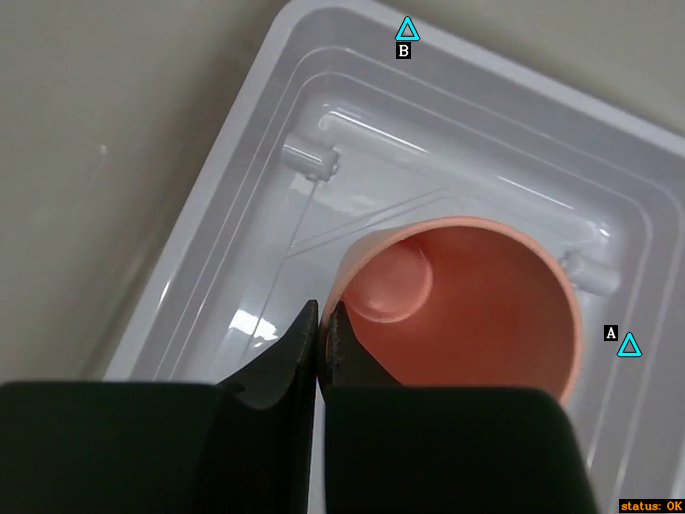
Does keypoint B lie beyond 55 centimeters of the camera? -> No.
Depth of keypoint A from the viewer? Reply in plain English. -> The z-distance from the camera to keypoint A is 36.0 centimeters.
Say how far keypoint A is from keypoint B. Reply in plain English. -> The Euclidean distance from keypoint A to keypoint B measures 32.1 centimeters.
